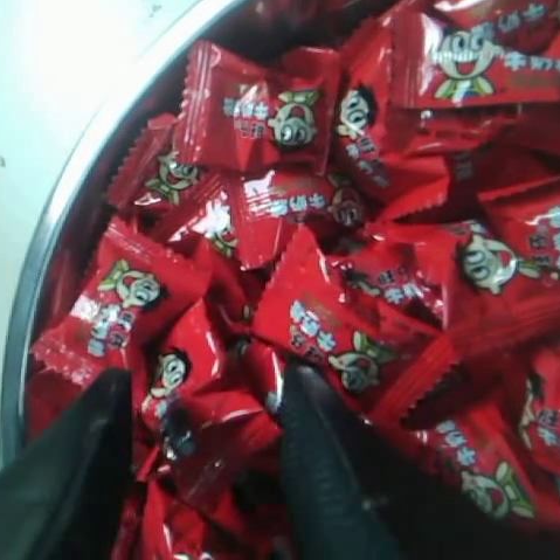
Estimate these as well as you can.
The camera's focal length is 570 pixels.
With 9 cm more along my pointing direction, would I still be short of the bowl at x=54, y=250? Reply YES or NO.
NO.
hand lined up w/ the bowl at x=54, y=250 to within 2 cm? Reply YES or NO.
NO.
